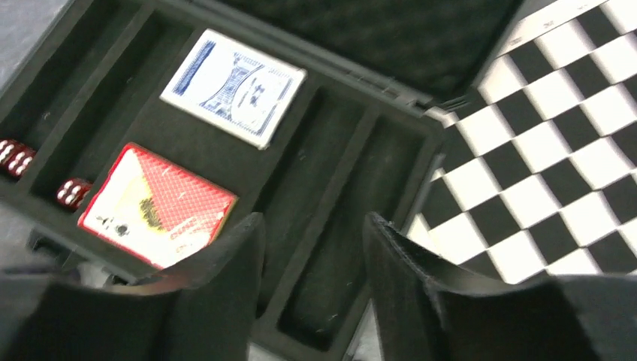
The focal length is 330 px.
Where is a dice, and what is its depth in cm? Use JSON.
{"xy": [73, 189], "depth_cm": 24.1}
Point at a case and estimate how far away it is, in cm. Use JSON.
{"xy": [392, 56], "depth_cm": 25.6}
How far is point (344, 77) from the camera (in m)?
0.255
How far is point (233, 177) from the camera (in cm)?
23.8
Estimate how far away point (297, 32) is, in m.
0.264
